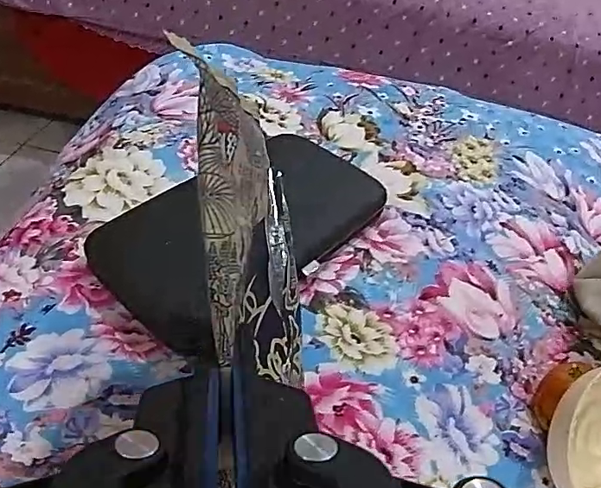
Q1. Find the depth of the surface at <41, 201>. In millimetres, please.
A1. 268

Q2. Say the depth of the surface at <508, 324>. In millimetres, please.
A2. 252

Q3. how far the surface at <89, 350> from the surface at <185, 224>
In millimetres, please.
A3. 77

Q4. Say the depth of the surface at <491, 121>. In millimetres, please.
A4. 387

Q5. Depth estimate for the surface at <185, 224>, please. In millimetres, please.
A5. 249

Q6. Compare the surface at <89, 350> with the surface at <177, 219>: which one is closer to the camera?
A6. surface at <89, 350>

Q7. how far away is the surface at <508, 324> from the surface at <491, 121>
In millimetres, please.
A7. 194

